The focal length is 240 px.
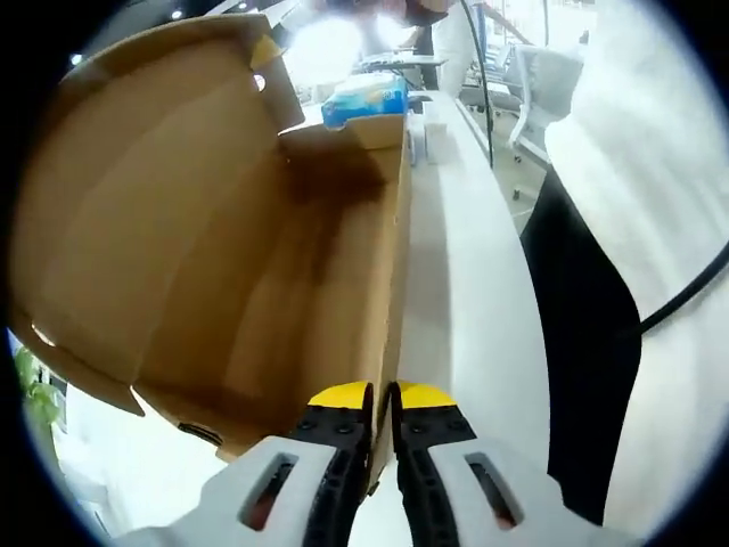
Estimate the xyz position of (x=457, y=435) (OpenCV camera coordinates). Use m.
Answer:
(0.026, 0.050, 0.063)

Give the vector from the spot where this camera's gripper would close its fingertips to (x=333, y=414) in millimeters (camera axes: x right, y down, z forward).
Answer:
(-14, -1, -46)

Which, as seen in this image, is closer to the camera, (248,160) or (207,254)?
(207,254)

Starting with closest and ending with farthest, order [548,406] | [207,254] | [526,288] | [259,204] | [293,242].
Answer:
[548,406], [207,254], [526,288], [259,204], [293,242]

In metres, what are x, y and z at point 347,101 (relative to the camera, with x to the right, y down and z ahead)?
(-0.035, -0.205, 0.225)

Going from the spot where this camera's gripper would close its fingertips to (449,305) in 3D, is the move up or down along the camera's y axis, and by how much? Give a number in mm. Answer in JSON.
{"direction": "up", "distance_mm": 29}

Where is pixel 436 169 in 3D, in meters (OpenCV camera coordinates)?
(0.080, -0.147, 0.296)

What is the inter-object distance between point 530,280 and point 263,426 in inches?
9.97

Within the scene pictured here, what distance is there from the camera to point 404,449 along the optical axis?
6.1 centimetres

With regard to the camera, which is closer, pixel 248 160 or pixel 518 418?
pixel 518 418

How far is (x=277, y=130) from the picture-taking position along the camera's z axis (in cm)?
23.2

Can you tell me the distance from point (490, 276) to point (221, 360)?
240 mm

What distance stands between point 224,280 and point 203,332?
0.155 feet

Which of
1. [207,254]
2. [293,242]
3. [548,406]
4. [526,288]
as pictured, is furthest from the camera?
[293,242]

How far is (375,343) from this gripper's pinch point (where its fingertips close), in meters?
0.053

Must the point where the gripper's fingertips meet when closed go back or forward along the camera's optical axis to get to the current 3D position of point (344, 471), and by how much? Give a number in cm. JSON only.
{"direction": "back", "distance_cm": 7.4}

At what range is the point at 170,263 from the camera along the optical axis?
4.72 inches

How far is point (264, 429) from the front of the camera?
0.469 ft

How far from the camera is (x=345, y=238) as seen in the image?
0.784 ft

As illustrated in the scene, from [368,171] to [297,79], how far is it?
90.55 inches

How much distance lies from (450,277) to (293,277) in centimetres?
14.4

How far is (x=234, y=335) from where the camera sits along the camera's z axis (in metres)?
0.180

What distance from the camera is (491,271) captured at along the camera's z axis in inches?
7.78

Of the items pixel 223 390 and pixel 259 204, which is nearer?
pixel 223 390

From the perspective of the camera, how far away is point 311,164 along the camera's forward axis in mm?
262

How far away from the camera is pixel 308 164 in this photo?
26.2 centimetres
